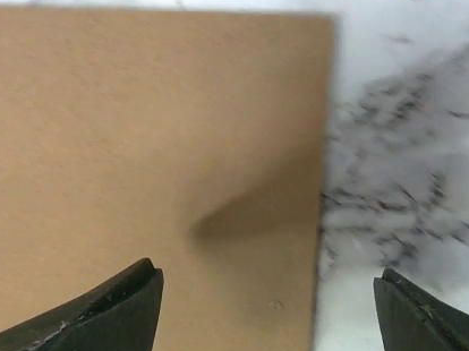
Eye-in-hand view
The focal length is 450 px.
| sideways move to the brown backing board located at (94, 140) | 6.3 cm left. |
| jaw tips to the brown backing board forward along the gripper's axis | 4.6 cm. |
